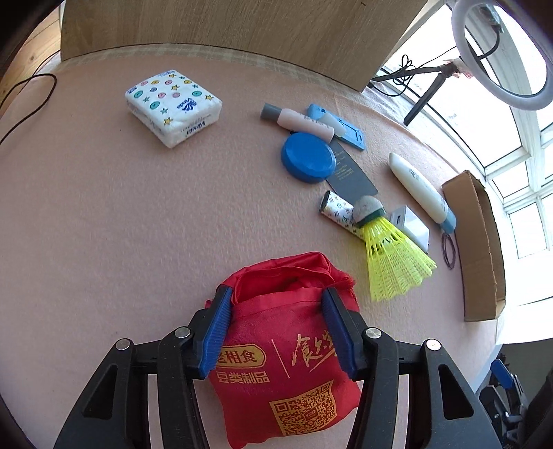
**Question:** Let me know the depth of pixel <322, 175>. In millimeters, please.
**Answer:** 171 mm

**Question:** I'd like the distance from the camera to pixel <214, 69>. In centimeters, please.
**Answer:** 19 cm

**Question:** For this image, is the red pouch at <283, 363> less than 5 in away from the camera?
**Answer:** yes

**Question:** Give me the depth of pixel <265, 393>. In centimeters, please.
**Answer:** 8 cm

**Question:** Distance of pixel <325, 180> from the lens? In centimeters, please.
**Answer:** 19 cm

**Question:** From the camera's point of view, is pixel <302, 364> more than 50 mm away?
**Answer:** yes

